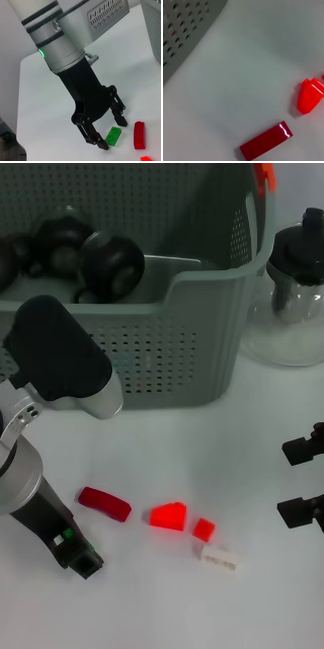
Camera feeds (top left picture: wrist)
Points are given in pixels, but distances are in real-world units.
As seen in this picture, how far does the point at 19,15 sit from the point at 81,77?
11.2 cm

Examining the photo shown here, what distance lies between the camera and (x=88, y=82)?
1.048 ft

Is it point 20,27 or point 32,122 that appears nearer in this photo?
point 32,122

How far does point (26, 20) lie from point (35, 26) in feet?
0.042

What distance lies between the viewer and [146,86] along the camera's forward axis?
454 mm

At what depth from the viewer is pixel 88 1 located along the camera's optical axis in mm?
262

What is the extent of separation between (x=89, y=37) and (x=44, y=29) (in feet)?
0.190

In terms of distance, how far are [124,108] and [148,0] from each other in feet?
0.603

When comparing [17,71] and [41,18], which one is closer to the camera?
[41,18]

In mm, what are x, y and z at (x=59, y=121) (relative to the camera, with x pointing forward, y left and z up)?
(471, 43, -86)

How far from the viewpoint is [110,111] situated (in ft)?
1.439

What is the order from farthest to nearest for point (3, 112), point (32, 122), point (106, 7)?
point (3, 112) → point (32, 122) → point (106, 7)

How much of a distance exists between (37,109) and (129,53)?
266 mm

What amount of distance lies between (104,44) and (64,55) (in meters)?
0.375

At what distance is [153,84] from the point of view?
451 millimetres

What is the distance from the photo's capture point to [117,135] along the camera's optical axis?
0.380 m

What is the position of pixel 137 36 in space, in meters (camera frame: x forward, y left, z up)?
(0.614, -0.156, 0.120)

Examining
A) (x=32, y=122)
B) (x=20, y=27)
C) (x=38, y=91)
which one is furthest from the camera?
(x=20, y=27)

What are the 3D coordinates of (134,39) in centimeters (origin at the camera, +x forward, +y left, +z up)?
(60.8, -14.6, 11.0)

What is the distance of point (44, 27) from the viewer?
0.929 feet

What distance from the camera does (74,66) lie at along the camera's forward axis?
304mm

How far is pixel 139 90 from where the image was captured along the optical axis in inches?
17.84

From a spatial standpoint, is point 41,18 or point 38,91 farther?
point 38,91
